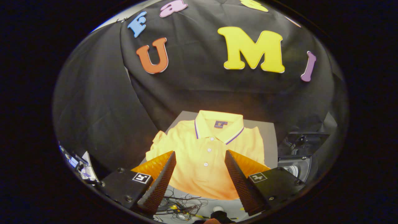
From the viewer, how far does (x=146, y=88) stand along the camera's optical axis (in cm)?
81.1

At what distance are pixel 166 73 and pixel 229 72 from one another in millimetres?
456

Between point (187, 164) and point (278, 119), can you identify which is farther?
point (278, 119)

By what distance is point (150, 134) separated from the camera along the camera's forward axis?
1066 millimetres

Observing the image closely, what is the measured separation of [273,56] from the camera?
0.355 m

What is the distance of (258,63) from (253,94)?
244 mm

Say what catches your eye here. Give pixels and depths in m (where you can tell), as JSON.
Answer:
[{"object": "yellow polo shirt", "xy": [205, 155], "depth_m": 0.221}, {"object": "washing machine", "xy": [295, 155]}, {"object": "grey table", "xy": [267, 140], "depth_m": 0.253}]

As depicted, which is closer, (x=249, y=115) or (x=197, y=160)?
(x=197, y=160)

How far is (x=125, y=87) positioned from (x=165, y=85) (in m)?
0.393

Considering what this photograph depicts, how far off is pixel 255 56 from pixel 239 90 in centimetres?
28.4

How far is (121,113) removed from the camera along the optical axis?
0.693m

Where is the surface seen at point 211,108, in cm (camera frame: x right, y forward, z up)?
(8.0, 78.9, 4.9)

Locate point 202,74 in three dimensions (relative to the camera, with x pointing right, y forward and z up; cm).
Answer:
(0.7, 61.1, 28.7)

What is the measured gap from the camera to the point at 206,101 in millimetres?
763

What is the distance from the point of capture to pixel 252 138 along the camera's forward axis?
24.2 cm

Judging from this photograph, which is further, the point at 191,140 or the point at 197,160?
the point at 191,140

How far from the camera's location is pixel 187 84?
0.701m

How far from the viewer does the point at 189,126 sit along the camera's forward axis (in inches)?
12.40
